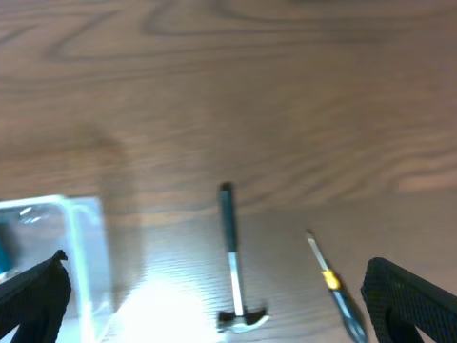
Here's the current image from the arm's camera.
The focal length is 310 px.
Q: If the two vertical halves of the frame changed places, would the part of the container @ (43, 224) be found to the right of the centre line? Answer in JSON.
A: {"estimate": "yes"}
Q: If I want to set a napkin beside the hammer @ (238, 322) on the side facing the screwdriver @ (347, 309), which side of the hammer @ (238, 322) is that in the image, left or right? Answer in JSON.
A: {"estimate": "right"}
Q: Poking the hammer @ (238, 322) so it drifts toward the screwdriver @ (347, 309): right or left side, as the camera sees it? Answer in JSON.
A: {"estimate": "left"}
